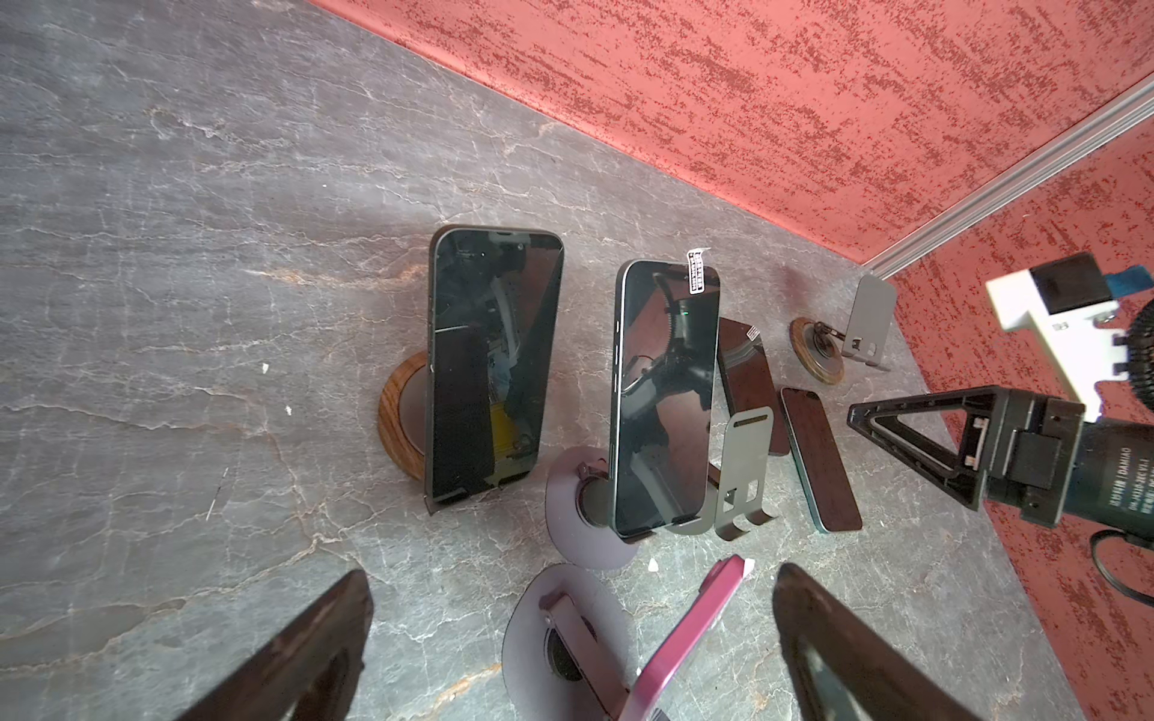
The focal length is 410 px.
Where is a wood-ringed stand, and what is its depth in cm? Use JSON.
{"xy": [399, 423], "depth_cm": 26.1}
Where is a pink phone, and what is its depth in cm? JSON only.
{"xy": [686, 637], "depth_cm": 14.0}
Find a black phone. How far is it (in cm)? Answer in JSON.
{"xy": [493, 363], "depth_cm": 21.8}
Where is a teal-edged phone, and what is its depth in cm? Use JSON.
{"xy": [817, 458], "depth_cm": 44.1}
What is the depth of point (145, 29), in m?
0.306
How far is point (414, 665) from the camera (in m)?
0.218
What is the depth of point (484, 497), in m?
0.272
